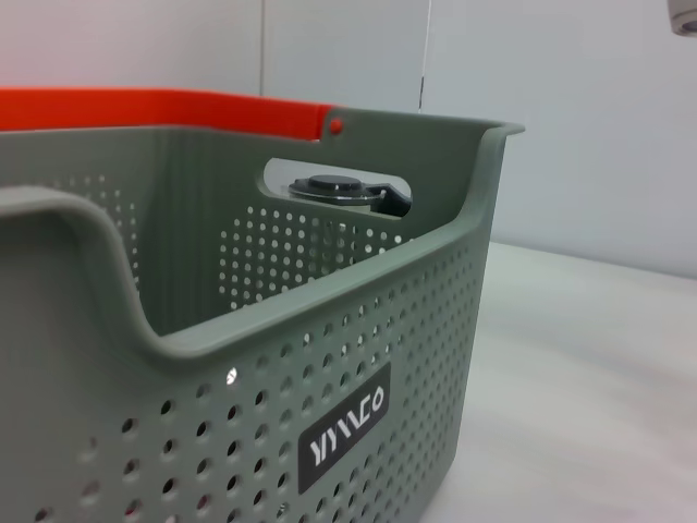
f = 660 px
What's the distance from my viewpoint to the spot at pixel 143,215? (Unit: inches) A rough figure will do. Just the number.
18
How much is the distance from the spot at pixel 106,243 to the spot at pixel 179,403? (Unit: inches) A rough figure will do. Just the number.
2
From the camera's point of view, is the spot at pixel 386,412 or the spot at pixel 106,243 farther away?
spot at pixel 386,412
The spot at pixel 179,403 — depth? (Unit: inches) A rough figure will do. Just the number.
6
Compare the spot at pixel 159,24 with the spot at pixel 156,442: which one is closer to the camera?
spot at pixel 156,442
Using depth, how far is the spot at pixel 386,412 from the spot at pixel 284,234? (Unit: inches) A rough figure will do. Just the number.
9
From the spot at pixel 159,24, how far is the spot at pixel 156,442? (Unit: inches) A rough figure will do. Just the number.
16
At what distance from the camera does the spot at pixel 284,234 appear? (Unit: inches) A rough figure will do. Just the number.
17
